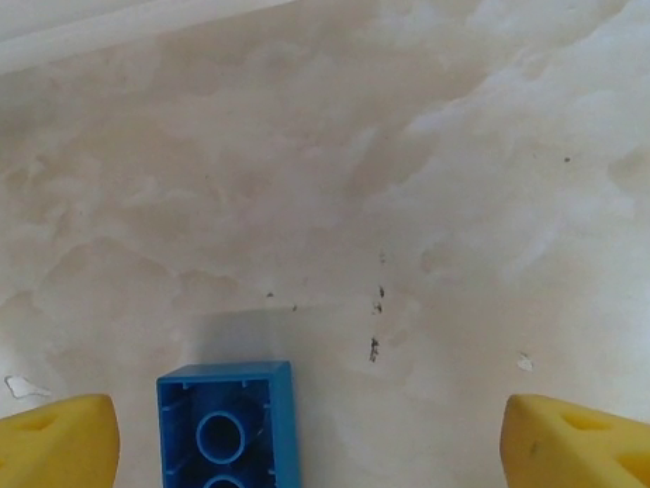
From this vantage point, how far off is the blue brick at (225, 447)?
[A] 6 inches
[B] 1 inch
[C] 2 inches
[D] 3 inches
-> A
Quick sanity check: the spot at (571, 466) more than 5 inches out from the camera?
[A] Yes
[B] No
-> B
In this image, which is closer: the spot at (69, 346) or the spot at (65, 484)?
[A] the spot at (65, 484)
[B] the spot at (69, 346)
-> A
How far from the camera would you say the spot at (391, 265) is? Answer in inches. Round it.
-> 6 inches.
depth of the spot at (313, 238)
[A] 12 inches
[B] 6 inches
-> B
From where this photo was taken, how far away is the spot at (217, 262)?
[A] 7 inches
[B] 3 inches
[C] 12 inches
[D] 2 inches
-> A
